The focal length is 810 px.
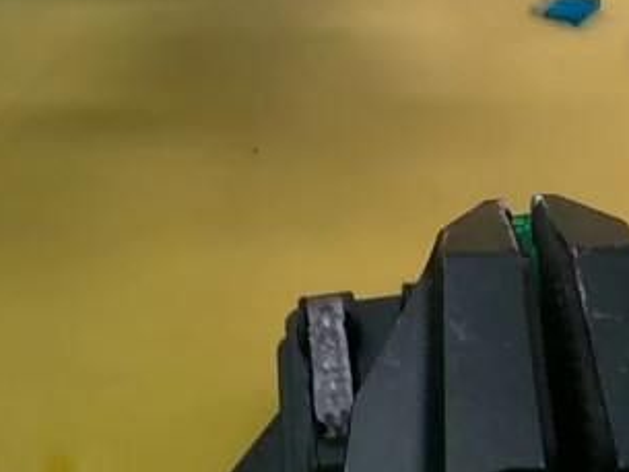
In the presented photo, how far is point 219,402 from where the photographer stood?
141 millimetres

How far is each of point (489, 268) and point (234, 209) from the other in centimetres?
11.0

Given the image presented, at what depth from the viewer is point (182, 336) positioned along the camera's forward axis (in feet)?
0.498

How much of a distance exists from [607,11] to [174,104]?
0.134 metres

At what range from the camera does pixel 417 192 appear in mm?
179

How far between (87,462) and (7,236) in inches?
2.45

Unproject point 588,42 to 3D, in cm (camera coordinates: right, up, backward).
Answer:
(8.0, 5.7, -22.7)

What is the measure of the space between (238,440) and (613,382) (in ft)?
0.274

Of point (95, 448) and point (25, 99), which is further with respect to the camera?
point (25, 99)

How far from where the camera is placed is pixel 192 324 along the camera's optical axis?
0.154 metres

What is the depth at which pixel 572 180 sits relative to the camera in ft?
0.581

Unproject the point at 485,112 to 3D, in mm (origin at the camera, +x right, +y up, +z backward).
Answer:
(43, 31, -202)

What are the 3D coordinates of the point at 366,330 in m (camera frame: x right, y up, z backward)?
(0.007, -0.013, -0.116)

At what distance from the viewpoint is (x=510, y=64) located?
0.219 metres

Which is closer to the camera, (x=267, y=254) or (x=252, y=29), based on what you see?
(x=267, y=254)

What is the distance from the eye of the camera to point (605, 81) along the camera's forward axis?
210 millimetres

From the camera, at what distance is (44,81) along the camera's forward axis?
0.229 meters

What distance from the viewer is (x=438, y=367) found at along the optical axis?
0.220ft

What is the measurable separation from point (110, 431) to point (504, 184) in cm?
9.3

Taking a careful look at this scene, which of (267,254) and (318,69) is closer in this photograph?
(267,254)
